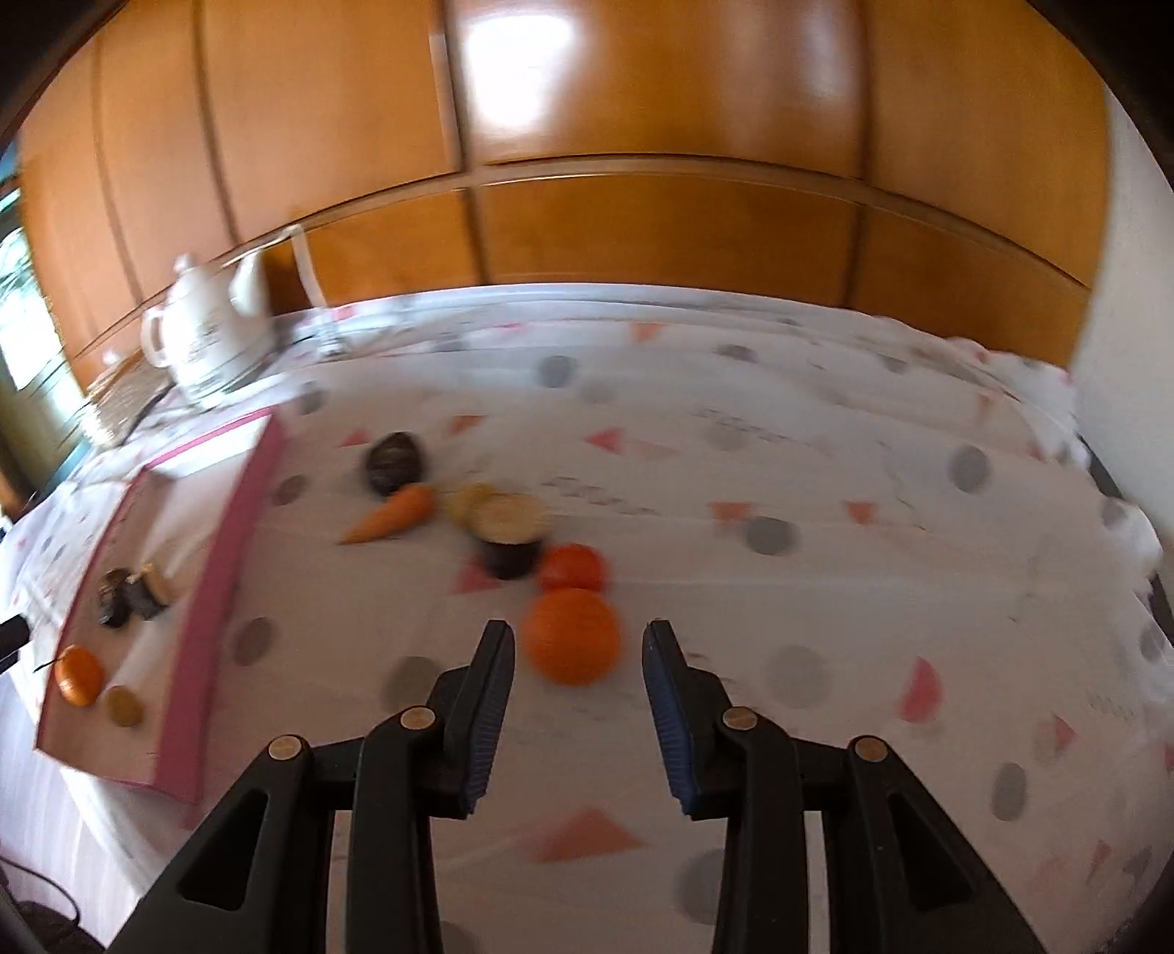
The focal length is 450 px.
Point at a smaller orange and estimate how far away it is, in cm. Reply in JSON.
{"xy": [569, 630], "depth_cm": 16.3}
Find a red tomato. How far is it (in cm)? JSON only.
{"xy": [572, 564], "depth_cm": 19.4}
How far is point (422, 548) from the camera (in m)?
0.233
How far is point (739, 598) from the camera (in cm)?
20.0
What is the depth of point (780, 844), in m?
0.043
